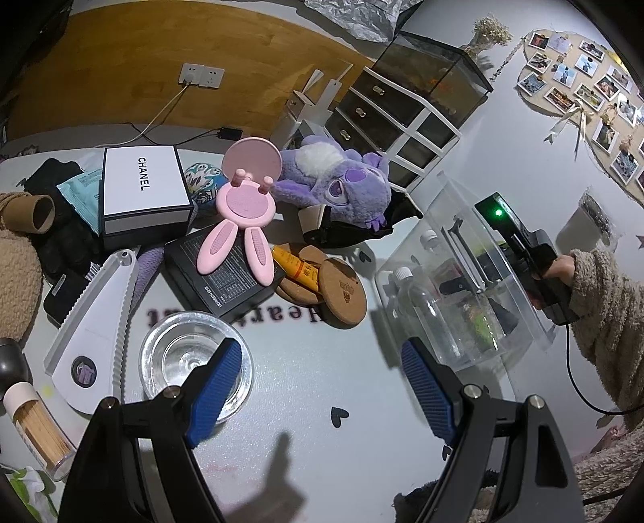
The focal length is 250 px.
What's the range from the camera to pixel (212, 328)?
Roughly 15.9 centimeters from the viewpoint.
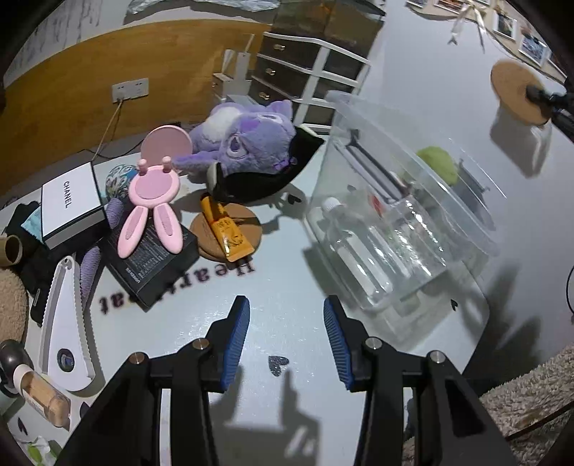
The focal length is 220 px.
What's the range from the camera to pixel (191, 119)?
Roughly 84.5 centimeters from the viewpoint.
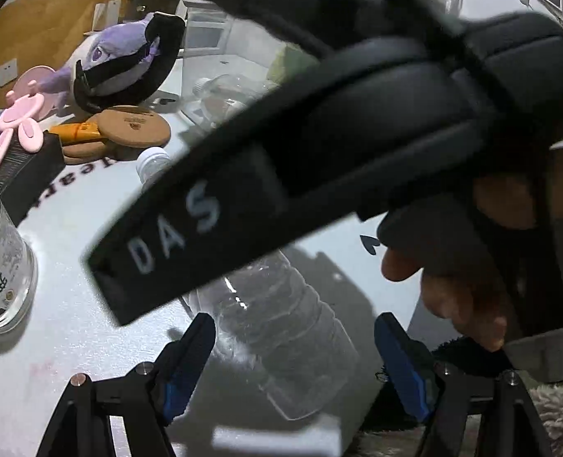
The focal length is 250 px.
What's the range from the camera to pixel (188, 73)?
Roughly 28.3 centimeters from the viewpoint.
